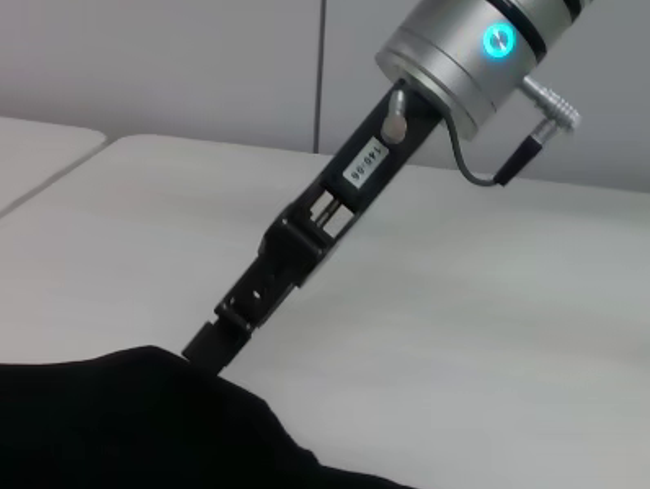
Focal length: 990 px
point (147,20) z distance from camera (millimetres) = 827
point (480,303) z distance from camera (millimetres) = 573
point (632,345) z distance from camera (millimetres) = 534
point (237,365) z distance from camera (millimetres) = 492
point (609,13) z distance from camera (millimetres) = 766
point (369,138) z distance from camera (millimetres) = 418
